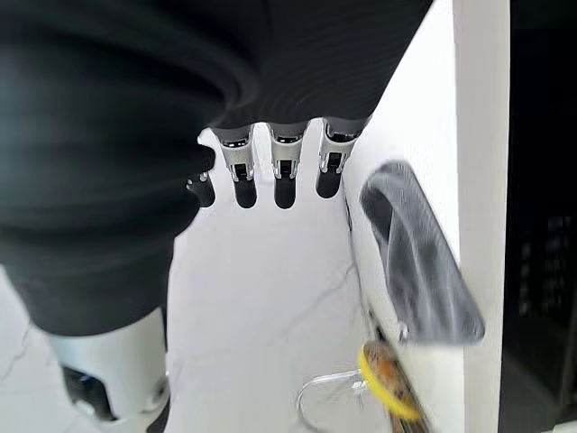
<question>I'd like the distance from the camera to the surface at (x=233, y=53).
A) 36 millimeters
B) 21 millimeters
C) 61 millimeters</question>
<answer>C) 61 millimeters</answer>
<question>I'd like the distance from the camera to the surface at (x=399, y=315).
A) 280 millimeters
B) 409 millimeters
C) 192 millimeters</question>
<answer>B) 409 millimeters</answer>
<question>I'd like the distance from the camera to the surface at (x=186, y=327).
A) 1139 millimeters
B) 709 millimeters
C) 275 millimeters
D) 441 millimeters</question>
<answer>B) 709 millimeters</answer>
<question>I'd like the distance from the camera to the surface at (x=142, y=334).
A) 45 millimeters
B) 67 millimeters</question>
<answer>B) 67 millimeters</answer>
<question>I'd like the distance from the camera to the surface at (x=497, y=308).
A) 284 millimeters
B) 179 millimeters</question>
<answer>A) 284 millimeters</answer>
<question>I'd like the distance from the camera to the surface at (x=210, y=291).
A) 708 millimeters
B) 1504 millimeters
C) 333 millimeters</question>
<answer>A) 708 millimeters</answer>
